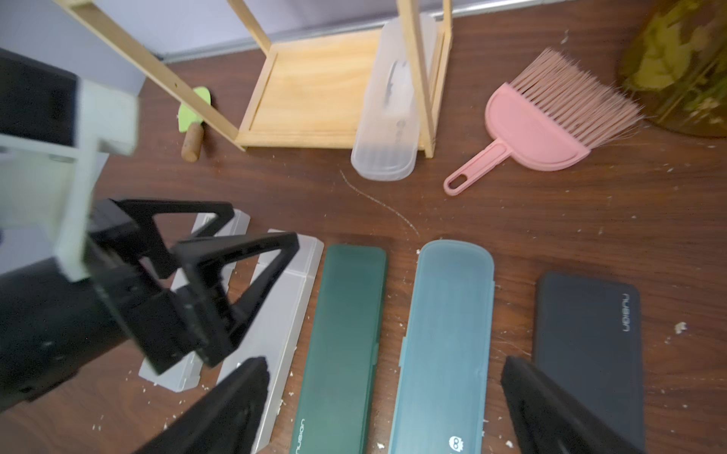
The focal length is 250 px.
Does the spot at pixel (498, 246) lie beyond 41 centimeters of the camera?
No
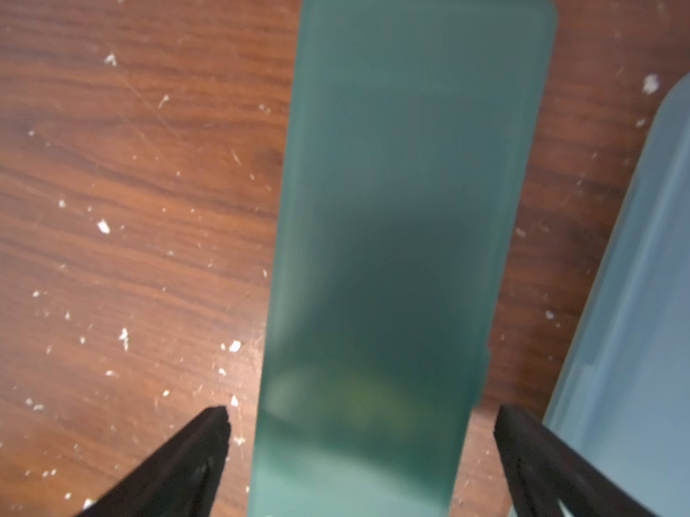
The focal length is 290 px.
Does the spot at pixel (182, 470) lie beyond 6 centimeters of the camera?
Yes
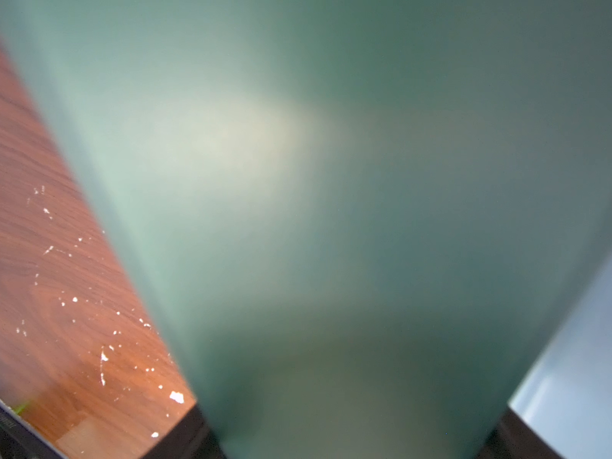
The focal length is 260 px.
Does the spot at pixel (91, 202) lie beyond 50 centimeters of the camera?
No
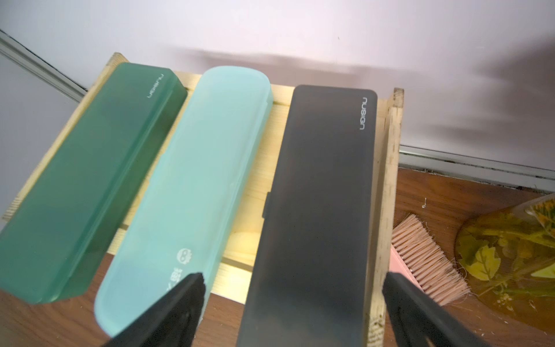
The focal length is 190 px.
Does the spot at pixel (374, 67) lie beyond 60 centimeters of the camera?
No
